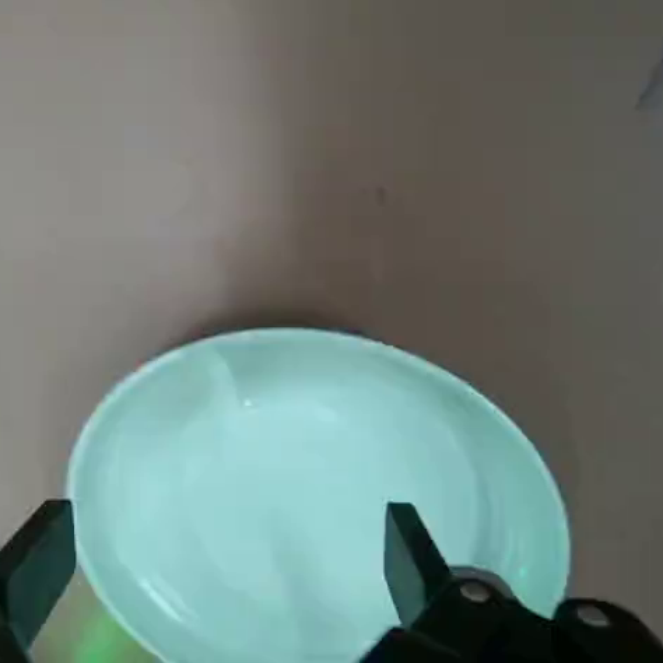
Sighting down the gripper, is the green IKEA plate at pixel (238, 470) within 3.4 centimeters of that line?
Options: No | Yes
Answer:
Yes
